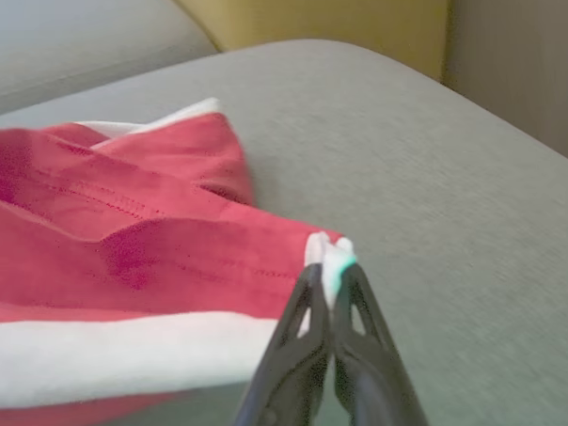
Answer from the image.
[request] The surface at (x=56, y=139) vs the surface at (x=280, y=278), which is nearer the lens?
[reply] The surface at (x=280, y=278).
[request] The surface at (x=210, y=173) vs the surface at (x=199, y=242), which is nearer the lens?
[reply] The surface at (x=199, y=242).
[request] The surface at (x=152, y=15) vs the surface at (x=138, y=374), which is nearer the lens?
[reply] The surface at (x=138, y=374).
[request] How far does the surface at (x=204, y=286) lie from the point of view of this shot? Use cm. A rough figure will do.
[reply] Approximately 18cm.
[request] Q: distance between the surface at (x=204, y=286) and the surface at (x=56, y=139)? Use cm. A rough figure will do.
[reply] Approximately 11cm.
